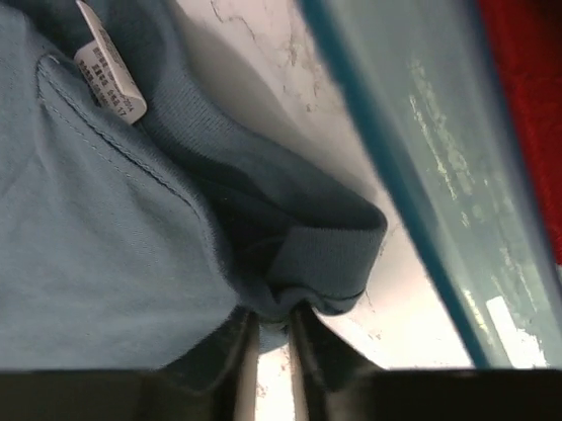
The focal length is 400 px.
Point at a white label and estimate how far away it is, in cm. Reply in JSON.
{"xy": [101, 65], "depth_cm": 10.6}
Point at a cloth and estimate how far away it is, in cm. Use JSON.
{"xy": [114, 238], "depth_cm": 13.9}
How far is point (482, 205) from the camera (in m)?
0.117
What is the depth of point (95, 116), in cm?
11.0
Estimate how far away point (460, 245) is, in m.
0.124
